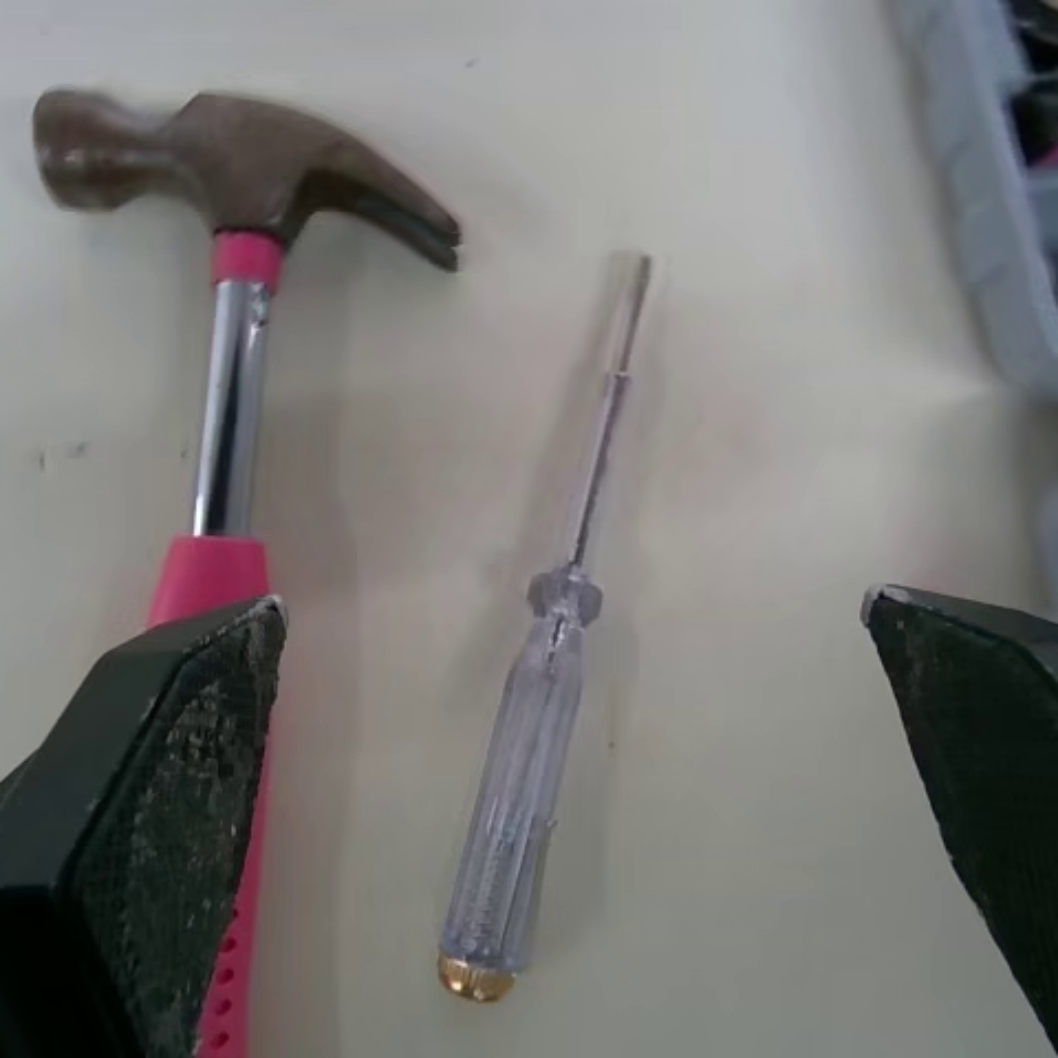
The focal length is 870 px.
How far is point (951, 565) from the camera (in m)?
0.15
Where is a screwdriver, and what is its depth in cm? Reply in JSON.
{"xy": [486, 942], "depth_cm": 13.3}
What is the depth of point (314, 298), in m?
0.15
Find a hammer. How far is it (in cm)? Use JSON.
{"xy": [256, 164], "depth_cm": 13.3}
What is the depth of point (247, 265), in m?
0.14
